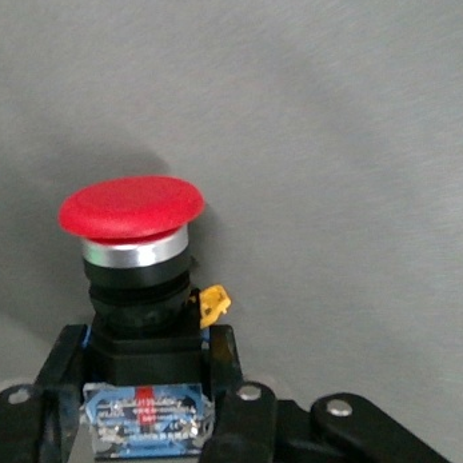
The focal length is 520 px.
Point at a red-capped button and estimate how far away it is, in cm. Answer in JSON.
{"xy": [138, 208], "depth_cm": 13.3}
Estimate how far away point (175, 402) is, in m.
0.143
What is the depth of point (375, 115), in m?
0.155
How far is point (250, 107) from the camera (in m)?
0.156
